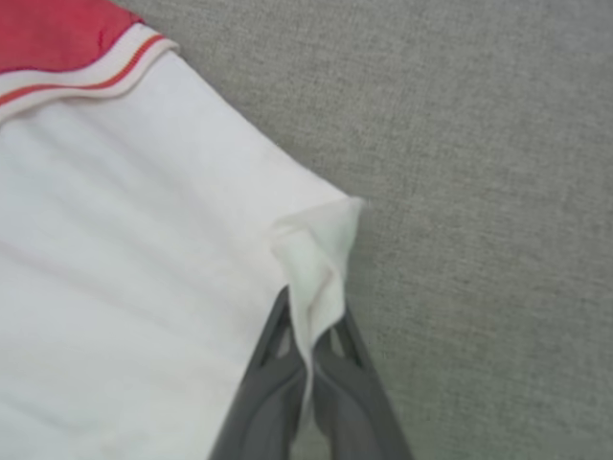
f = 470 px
How far is the point at column 396, row 131 located from the point at column 38, row 398? (Unit: centimeters) Digits only. -> 13.4
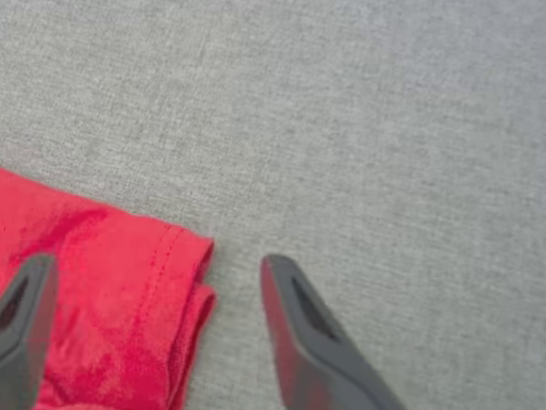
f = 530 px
How far is the point at column 52, row 110 located from the point at column 142, row 382? (Unit: centimeters) Digits only. -> 12.2
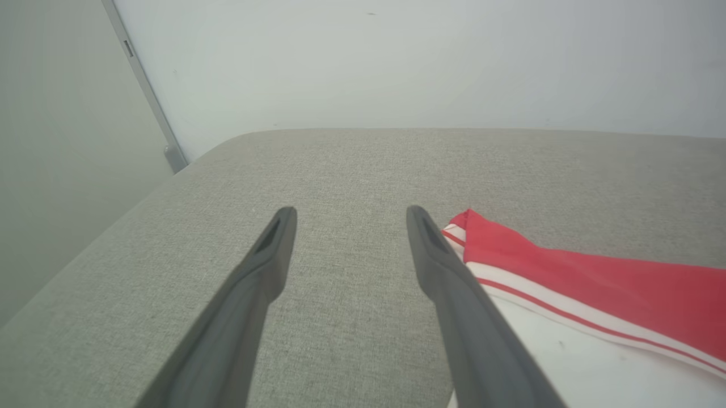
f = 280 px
How far is the point at column 627, row 327 located from the point at column 486, row 356? (Unit: centimeters) Digits only. -> 17.3
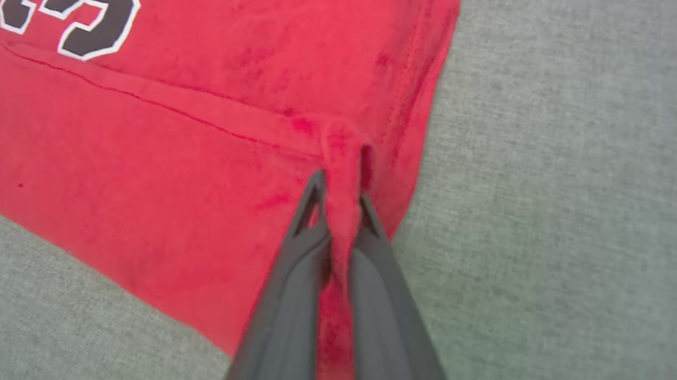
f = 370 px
How far is the point at column 100, row 330 located from the point at column 660, row 9? (Unit: centimeters) Digits only. -> 24.5
